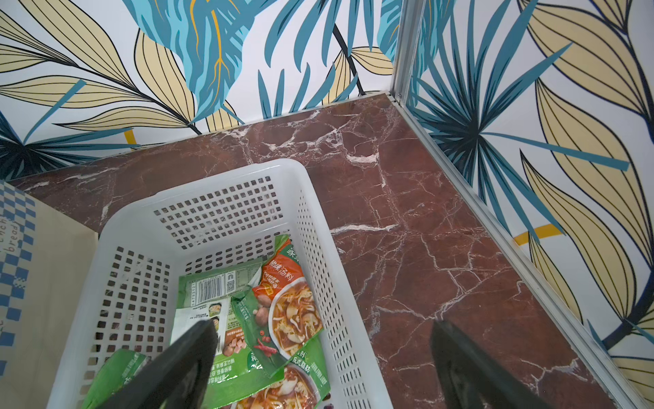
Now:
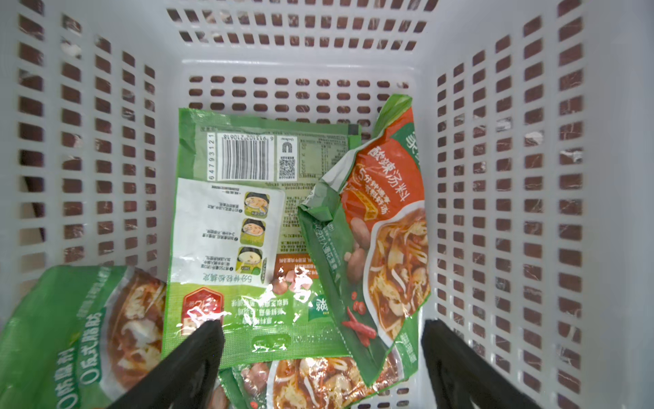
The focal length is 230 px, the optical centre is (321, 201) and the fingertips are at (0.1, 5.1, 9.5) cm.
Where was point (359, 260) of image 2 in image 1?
[263, 314]
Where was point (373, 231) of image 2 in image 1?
[274, 299]
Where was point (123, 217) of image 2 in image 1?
[148, 333]
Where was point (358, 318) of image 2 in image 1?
[264, 343]
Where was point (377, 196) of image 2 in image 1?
[272, 281]
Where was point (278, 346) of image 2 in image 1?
[230, 393]
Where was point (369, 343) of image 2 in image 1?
[271, 355]
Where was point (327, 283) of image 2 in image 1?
[245, 330]
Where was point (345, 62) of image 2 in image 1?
[258, 231]
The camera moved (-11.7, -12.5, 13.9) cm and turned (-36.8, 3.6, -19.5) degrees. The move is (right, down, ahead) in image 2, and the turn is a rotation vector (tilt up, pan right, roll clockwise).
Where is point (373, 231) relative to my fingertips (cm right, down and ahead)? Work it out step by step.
In image 1: (274, 299)
Lens distortion: small
With the camera's turn undone = (274, 299) rotated by (36.8, -3.6, 19.5) degrees = (256, 124)
Shift in x = 256 - 373 = -117 px
Pixels from centre = 256 - 321 = -65 px
Depth = (focal length · move right - pixels from centre · move ahead) / shift = (230 · (-11.7) - (-65) · 13.9) / (-117) = (-2691 - (-903.5)) / (-117) = -1787.5 / (-117) = 15.3 cm
Right of the camera = (x - centre x) · depth / focal length = (373 - 321) · 15.3 / 230 = 3.5 cm
Down from the camera = (y - centre y) · depth / focal length = (231 - 201) · 15.3 / 230 = 2.0 cm
Offset = (right, down, depth) - fingertips = (3.5, 2.0, 15.3) - (0.1, 5.1, 9.5) = (3.4, -3.1, 5.8) cm
Between the fingers? no
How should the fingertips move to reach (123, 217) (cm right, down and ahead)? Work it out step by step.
In image 1: (148, 333)
Lens distortion: small, but non-square pixels can throw off triangulation
Estimated depth ≈ 13.7 cm
Right of the camera = (x - centre x) · depth / focal length = (123 - 321) · 13.7 / 230 = -11.8 cm
Down from the camera = (y - centre y) · depth / focal length = (217 - 201) · 13.7 / 230 = 1.0 cm
Offset = (right, down, depth) - fingertips = (-11.8, 1.0, 13.7) - (0.1, 5.1, 9.5) = (-11.9, -4.1, 4.2) cm
Between the fingers? no
